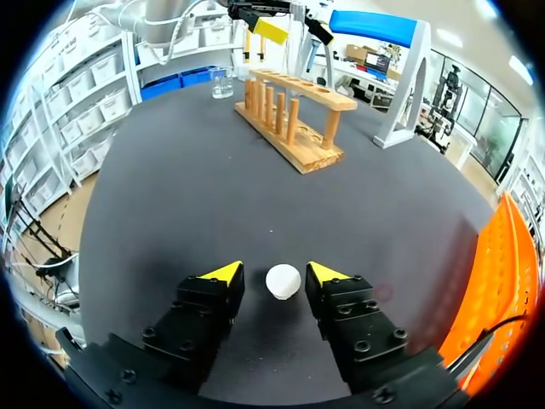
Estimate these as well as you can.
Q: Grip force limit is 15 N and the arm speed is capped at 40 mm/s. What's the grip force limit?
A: The grip force limit is 15 N.
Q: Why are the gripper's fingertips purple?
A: The gripper's fingertips are yellow, not purple.
Q: Estimate the camera's range to the spot at pixel <224, 244>. Measure in metres. A rough figure will do. Reply in plain English.
A: The distance from the camera to the spot at pixel <224, 244> is 0.14 metres.
Q: How much farther than the spot at pixel <185, 195> is the spot at pixel <192, 146> from the camera (metres)? A rough figure will do. Reply in plain English.
A: Relative to the camera, the spot at pixel <192, 146> is deeper than the spot at pixel <185, 195> by 0.07 metres.
Q: Camera-to-white stopper located at <283, 282> range (metres)? A rough figure will do. Reply in plain English.
A: Looking through the camera, the white stopper located at <283, 282> is about 0.10 metres away.
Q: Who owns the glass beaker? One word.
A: Unknown
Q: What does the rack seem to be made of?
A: The rack seems to be made of wood.
